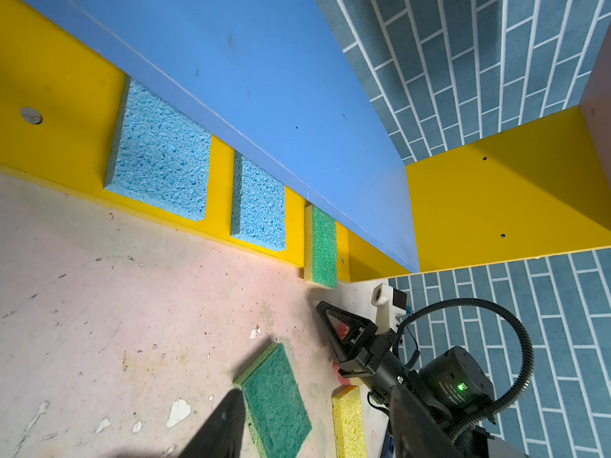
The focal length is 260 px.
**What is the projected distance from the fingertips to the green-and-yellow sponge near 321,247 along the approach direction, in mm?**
308mm from the fingertips.

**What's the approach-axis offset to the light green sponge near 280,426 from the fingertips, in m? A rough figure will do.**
0.12m.

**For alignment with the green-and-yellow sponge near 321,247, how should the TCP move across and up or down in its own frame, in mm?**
The gripper should go 14mm right and 98mm down.

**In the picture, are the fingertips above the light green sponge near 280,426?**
Yes.

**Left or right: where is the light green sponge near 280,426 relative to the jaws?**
Left, as far as I can tell.

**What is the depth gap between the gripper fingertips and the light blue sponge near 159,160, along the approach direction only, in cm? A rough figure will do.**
Around 17cm to go.

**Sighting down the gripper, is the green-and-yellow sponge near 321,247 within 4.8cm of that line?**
No

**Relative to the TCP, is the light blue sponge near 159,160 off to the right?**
No

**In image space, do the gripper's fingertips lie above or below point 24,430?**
The gripper's fingertips appear above point 24,430 in the image.

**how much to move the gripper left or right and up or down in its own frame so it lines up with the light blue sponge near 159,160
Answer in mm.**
Move the gripper 128mm left and 51mm up.

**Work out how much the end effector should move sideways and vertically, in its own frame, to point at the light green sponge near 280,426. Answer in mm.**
Shift 37mm left and 209mm down.

